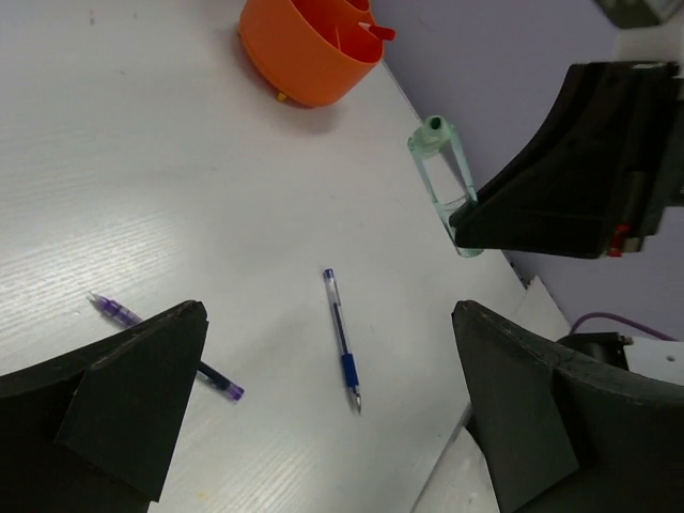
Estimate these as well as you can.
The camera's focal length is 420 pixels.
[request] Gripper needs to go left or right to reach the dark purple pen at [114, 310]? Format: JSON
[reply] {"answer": "left"}
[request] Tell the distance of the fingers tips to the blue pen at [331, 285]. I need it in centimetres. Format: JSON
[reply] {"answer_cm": 25.5}
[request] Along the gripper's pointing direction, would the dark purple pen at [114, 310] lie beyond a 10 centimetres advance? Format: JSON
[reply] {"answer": false}
